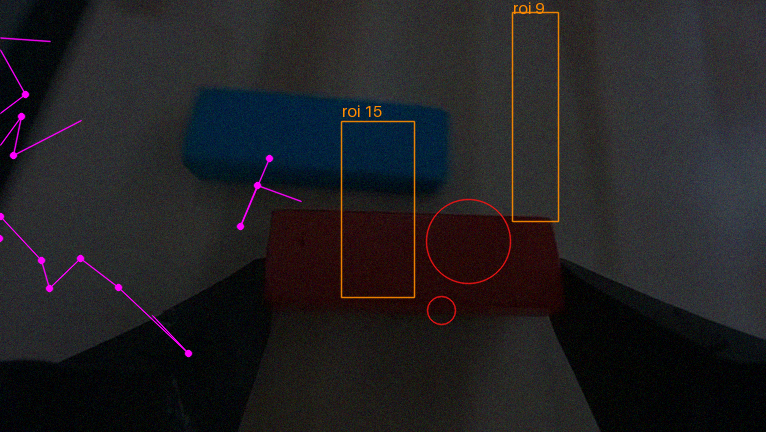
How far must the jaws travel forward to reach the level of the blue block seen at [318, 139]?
Close to 1.6 centimetres.
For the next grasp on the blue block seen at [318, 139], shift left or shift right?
Should be left.
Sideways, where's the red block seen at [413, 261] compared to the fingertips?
About 0.3 centimetres left.
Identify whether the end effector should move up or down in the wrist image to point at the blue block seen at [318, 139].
Up.
